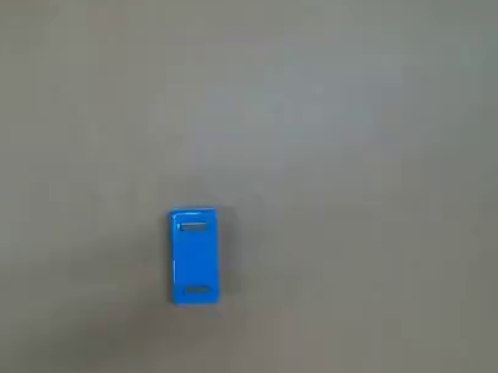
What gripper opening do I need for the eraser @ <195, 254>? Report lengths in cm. 5.5 centimeters
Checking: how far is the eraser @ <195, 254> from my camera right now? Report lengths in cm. 53.8 centimeters
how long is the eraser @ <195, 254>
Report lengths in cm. 11.2 centimeters
